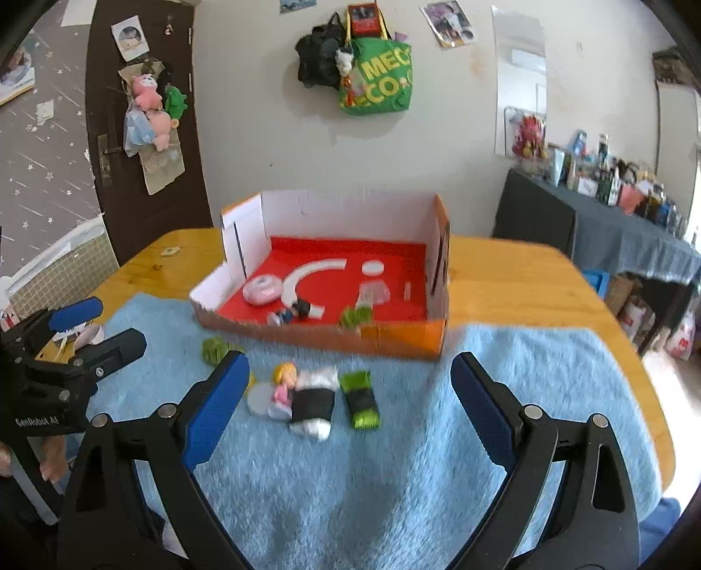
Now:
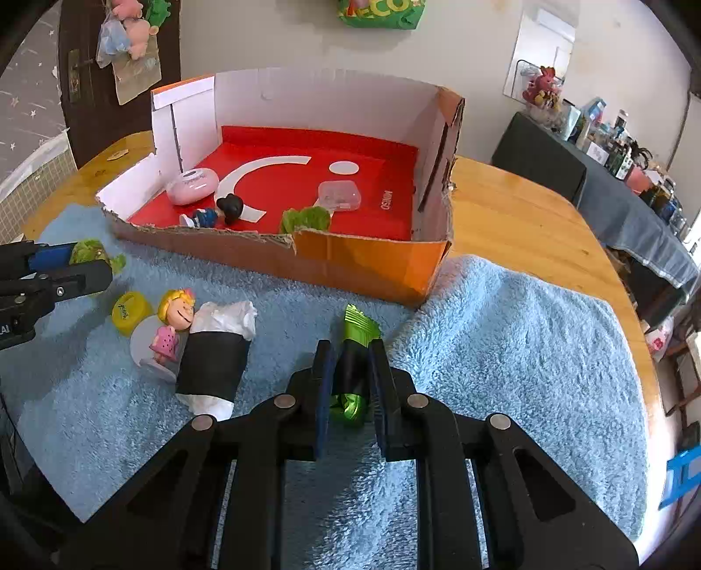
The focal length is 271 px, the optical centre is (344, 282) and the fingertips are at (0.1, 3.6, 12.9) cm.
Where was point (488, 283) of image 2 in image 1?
[482, 338]
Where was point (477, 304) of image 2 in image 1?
[476, 353]
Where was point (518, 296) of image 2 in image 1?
[507, 343]
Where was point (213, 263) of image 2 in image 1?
[295, 345]
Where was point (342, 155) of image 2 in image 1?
[370, 256]
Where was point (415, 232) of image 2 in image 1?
[429, 310]
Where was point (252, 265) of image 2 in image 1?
[326, 346]
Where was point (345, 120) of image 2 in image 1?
[368, 228]
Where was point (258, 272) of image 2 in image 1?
[330, 350]
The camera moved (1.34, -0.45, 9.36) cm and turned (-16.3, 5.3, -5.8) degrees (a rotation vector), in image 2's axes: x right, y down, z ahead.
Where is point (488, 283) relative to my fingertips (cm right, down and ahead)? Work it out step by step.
Match in image 1: (482, 338)
Lens distortion: too large to triangulate
Estimated depth ≈ 16.6 cm
Right of the camera ≈ 9.8 cm
Down from the camera ≈ 0.0 cm
Offset = (right, down, depth) − fingertips = (9.8, 0.0, 16.6) − (0.1, 3.6, 12.9) = (9.7, -3.6, 3.7) cm
Between the fingers? no
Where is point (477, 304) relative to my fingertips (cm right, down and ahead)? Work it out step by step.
Match in image 1: (476, 353)
Lens distortion: too large to triangulate
Estimated depth ≈ 15.5 cm
Right of the camera ≈ 8.3 cm
Down from the camera ≈ 1.3 cm
Offset = (right, down, depth) − fingertips = (8.3, 1.3, 15.5) − (0.1, 3.6, 12.9) = (8.2, -2.3, 2.6) cm
Between the fingers? no
